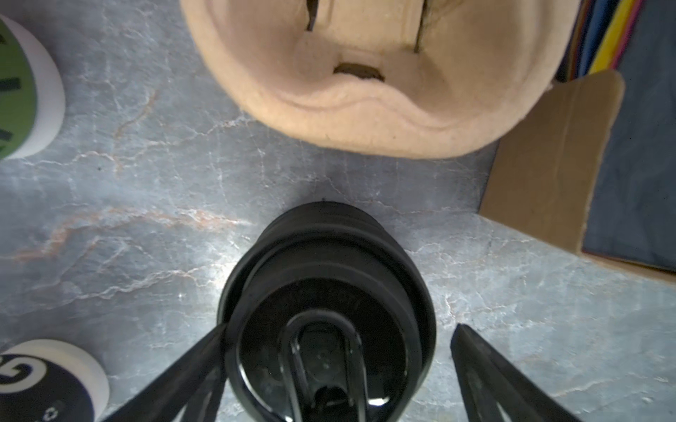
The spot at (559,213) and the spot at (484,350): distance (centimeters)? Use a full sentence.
As the crow flies, the spot at (559,213) to the spot at (484,350) is 5.8 centimeters.
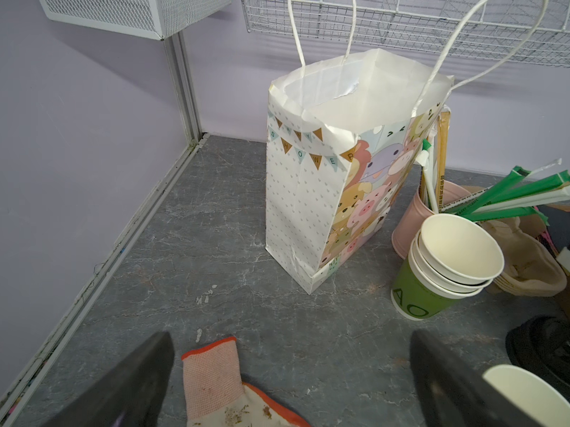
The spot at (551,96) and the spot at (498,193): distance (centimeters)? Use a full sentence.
As the crow flies, the spot at (551,96) to the spot at (498,193) is 46.4 centimeters.
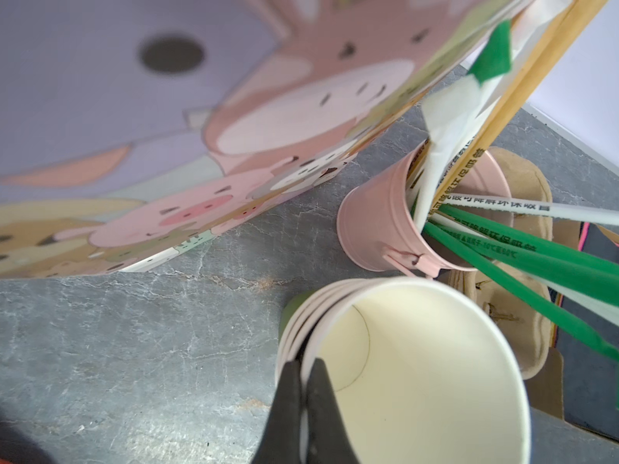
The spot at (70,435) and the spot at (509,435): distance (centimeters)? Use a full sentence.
As the crow flies, the spot at (70,435) to the spot at (509,435) is 28.4 centimeters.
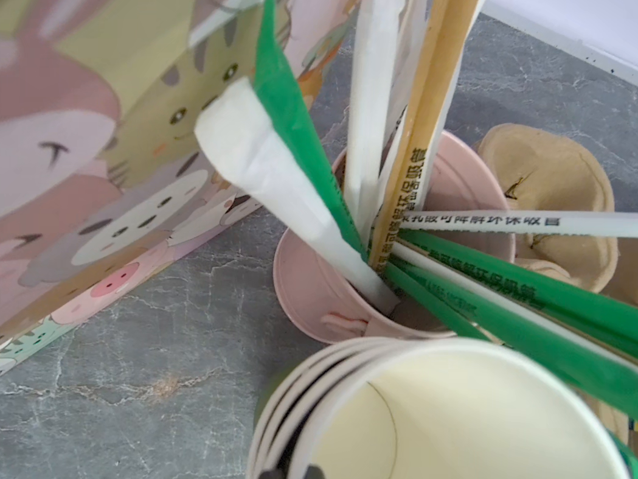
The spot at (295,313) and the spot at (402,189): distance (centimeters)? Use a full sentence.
As the crow flies, the spot at (295,313) to the spot at (402,189) is 13.3 centimeters.
